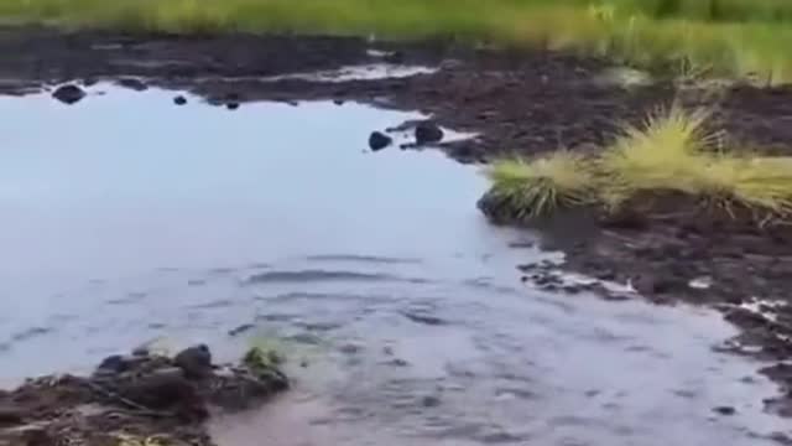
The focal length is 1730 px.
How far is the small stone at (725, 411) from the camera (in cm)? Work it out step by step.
Endpoints: (712, 410), (735, 410)
Actual span ≈ 13.0 cm
Span in the image = 735 − 712 = 23 px
Distance from the camera = focal length × actual span ÷ span in the image = 1730 × 13.0 ÷ 23 = 977.8 cm
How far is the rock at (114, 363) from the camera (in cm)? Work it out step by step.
Endpoints: (98, 365), (127, 366)
Actual span ≈ 17.2 cm
Span in the image = √((127 − 98)² + (366 − 365)²) = 29 px
Distance from the camera = focal length × actual span ÷ span in the image = 1730 × 17.2 ÷ 29 = 1026.1 cm
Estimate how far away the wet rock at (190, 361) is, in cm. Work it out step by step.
Endpoints: (172, 361), (211, 361)
Actual span ≈ 22.4 cm
Span in the image = 211 − 172 = 39 px
Distance from the camera = focal length × actual span ÷ span in the image = 1730 × 22.4 ÷ 39 = 993.6 cm
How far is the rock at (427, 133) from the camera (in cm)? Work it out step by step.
Endpoints: (414, 133), (444, 133)
Actual span ≈ 32.1 cm
Span in the image = 444 − 414 = 30 px
Distance from the camera = focal length × actual span ÷ span in the image = 1730 × 32.1 ÷ 30 = 1851.1 cm
